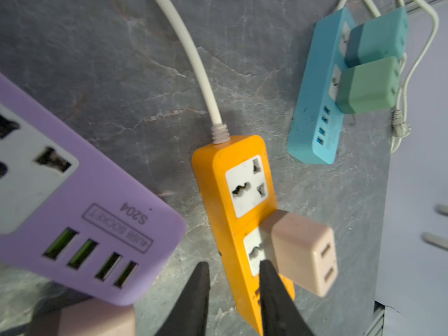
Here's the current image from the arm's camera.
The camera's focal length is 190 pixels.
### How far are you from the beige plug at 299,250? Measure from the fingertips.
About 5.1 centimeters

